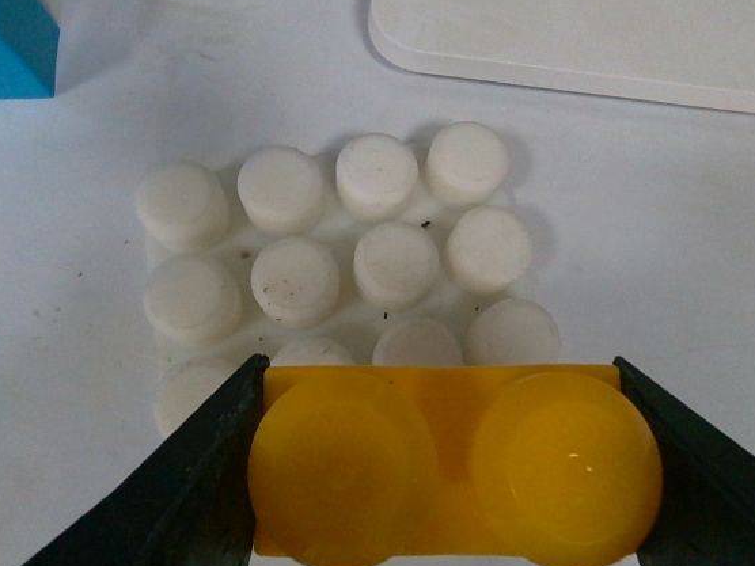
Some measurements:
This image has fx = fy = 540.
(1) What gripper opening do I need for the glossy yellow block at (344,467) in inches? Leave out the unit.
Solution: 1.1
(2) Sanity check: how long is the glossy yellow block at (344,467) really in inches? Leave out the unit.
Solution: 2.2
